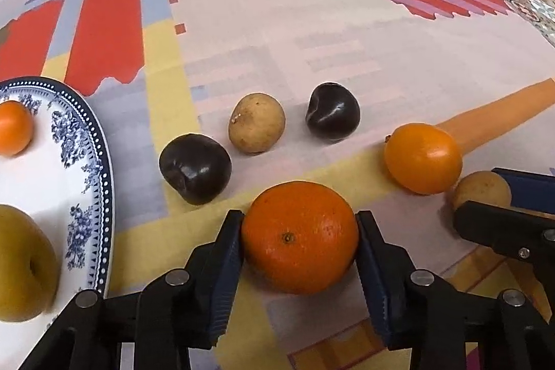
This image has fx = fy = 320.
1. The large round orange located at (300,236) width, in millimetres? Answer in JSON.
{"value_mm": 39}
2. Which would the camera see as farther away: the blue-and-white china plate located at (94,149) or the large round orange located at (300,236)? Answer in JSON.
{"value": "blue-and-white china plate"}
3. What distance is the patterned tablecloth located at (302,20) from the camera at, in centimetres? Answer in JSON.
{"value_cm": 22.5}
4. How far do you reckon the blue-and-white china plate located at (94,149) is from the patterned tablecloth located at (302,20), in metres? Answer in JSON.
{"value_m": 0.168}
